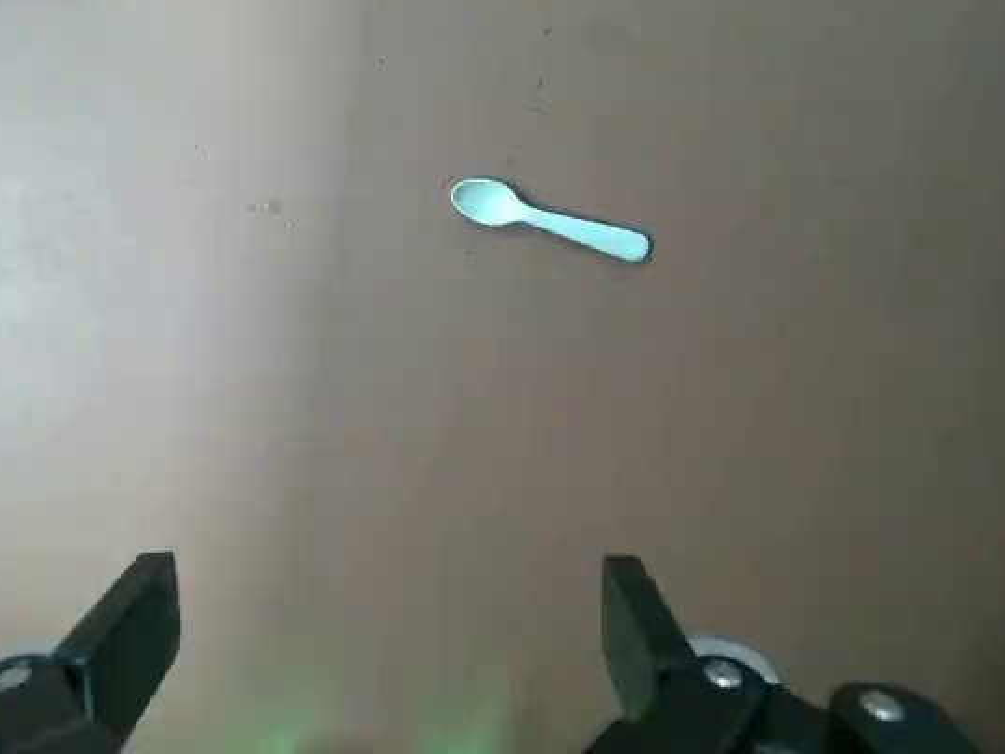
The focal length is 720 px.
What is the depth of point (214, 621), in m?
0.640
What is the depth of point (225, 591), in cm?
63.3
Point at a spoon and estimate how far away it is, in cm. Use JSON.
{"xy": [483, 201], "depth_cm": 54.6}
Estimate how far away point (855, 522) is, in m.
0.605
